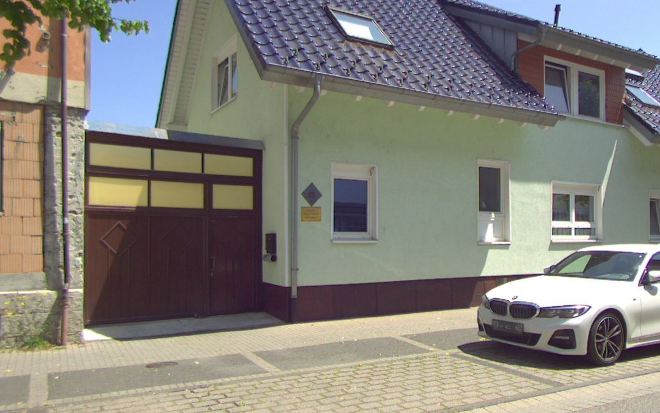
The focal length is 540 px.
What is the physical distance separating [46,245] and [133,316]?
200cm

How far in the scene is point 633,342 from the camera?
7.34 m

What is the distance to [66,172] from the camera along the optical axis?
26.0 ft

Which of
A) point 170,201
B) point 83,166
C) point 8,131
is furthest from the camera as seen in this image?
point 170,201

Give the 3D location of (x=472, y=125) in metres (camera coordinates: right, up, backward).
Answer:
(3.13, 1.70, -11.74)

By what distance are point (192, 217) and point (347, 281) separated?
3.04 meters

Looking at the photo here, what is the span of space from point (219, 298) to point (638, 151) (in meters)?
12.1

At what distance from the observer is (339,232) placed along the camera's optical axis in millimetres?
10151

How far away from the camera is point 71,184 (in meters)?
7.95

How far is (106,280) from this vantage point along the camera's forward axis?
29.6 ft

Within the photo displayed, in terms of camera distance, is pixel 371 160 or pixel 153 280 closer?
pixel 153 280

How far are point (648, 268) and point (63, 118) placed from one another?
8.29 metres

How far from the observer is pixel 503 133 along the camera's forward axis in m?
12.2

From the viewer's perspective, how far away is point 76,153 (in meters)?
8.00

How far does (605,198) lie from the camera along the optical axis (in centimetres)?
1396

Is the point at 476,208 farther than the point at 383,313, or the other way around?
the point at 476,208

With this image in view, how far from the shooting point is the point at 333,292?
9.92 metres

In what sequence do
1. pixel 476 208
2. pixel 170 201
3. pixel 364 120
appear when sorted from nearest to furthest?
pixel 170 201 → pixel 364 120 → pixel 476 208

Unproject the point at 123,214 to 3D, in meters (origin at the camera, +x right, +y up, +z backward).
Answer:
(-3.43, -0.13, -9.15)

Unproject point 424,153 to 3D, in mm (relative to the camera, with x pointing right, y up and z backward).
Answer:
(1956, 1039, -11061)

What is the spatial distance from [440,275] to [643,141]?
8139 millimetres

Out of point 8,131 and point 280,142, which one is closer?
point 8,131

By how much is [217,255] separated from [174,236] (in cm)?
86
